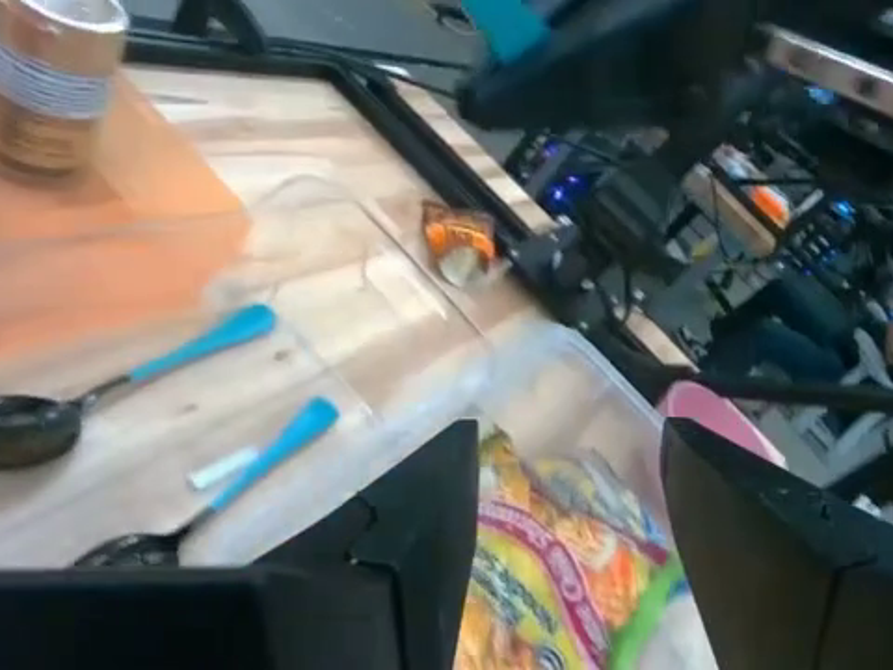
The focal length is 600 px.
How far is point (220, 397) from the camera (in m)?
0.356
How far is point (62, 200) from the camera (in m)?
0.377
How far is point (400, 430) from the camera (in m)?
0.427
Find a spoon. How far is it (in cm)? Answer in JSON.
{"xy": [6, 430], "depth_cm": 25.3}
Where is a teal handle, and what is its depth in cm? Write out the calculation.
Pixel: (250, 322)
Edge pixels: (134, 369), (274, 313)
Span in pixels = sqrt((274 - 134)^2 + (369 - 313)^2) = 151 px
Physical span: about 9.8 cm
Depth = focal length * physical span / span in pixels = 600 * 9.8 / 151 = 38.9 cm
